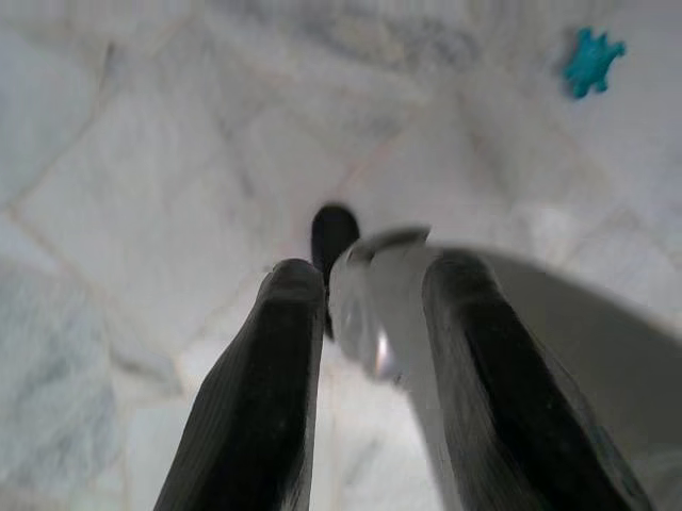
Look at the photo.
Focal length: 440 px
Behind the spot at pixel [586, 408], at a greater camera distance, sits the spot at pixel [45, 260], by 542 mm.
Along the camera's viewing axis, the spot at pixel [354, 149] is 606 mm out.
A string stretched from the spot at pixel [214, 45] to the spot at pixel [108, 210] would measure 275 mm.
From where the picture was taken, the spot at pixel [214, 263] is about 614 mm away.
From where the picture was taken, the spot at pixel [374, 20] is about 592 mm away.
